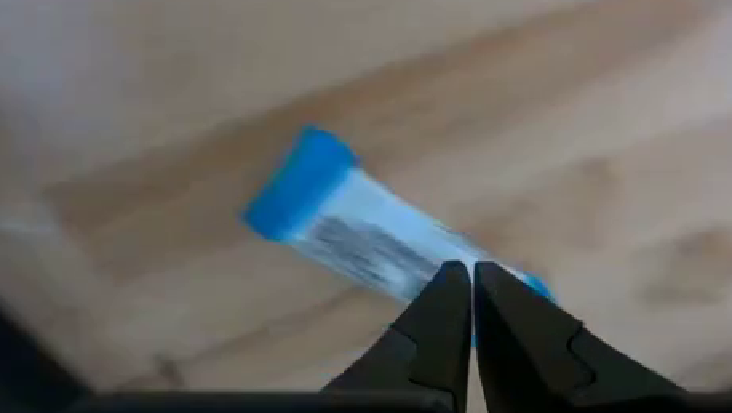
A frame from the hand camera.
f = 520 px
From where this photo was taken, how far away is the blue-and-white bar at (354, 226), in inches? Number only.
5.9
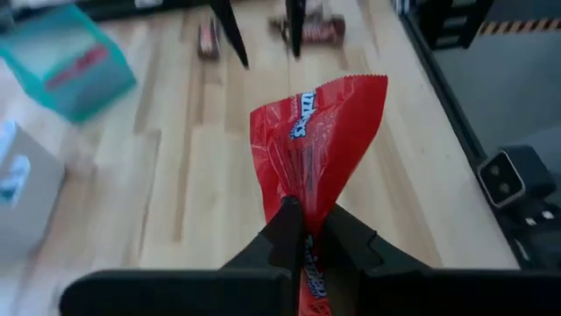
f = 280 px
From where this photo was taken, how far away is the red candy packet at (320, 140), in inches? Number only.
3.7
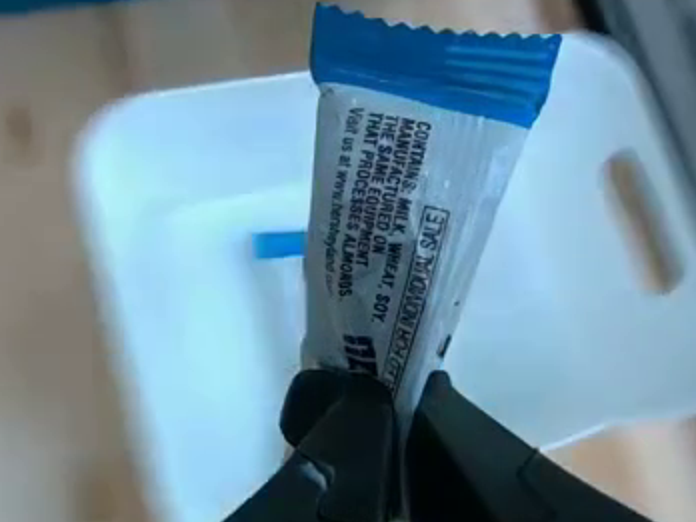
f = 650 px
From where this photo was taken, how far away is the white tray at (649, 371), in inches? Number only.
9.6
